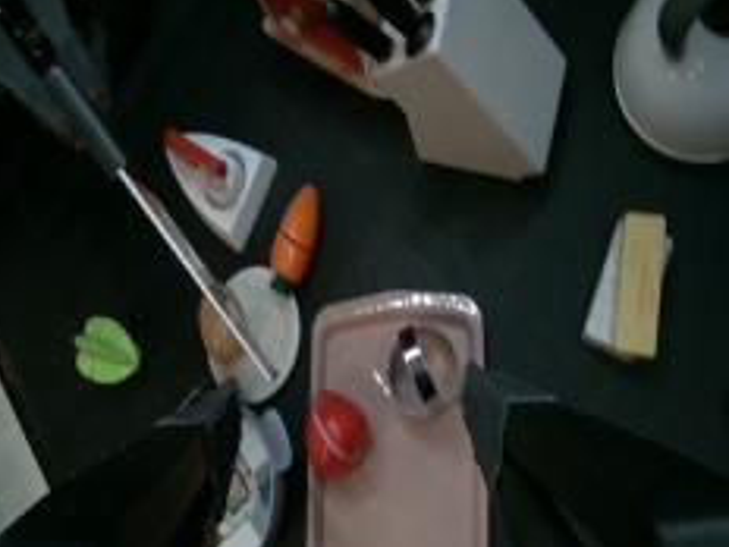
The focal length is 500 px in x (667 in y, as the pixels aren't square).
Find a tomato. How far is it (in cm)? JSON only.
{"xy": [334, 432], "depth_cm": 39.2}
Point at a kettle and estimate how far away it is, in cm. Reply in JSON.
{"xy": [683, 26], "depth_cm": 31.0}
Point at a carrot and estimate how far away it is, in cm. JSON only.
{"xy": [296, 231], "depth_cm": 44.8}
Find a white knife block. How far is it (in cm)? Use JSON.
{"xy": [444, 51], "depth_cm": 31.4}
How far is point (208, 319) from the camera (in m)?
0.460
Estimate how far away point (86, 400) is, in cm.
55.1
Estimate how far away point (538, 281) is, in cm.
39.2
